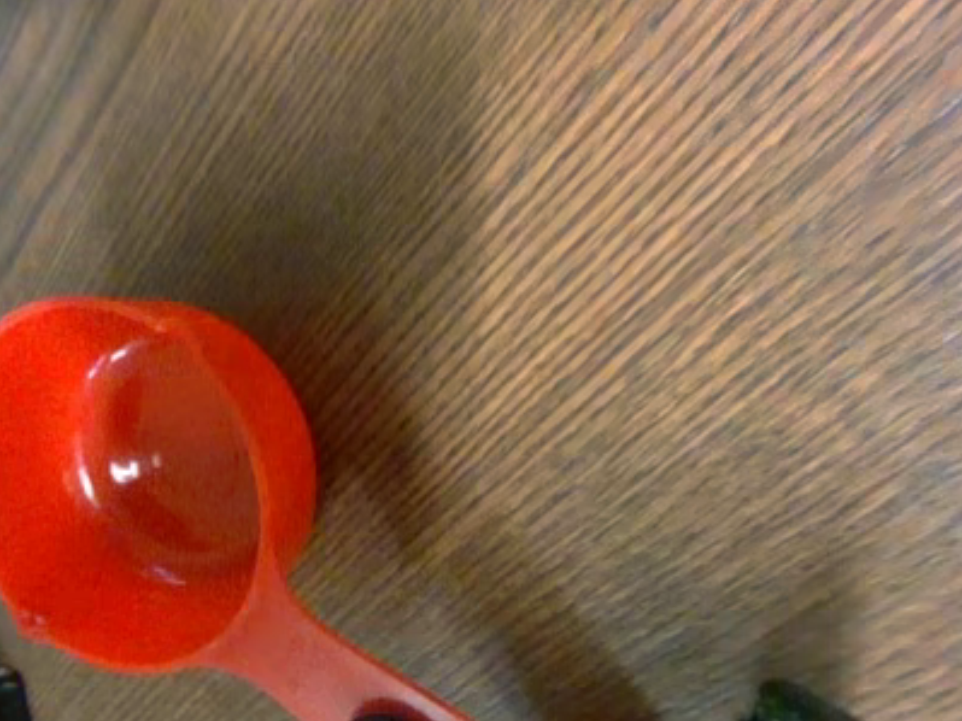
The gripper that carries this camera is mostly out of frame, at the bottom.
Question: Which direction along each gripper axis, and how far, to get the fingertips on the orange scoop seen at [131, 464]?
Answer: Left: 4.7 centimetres / up: 0.7 centimetres / forward: 5.2 centimetres.

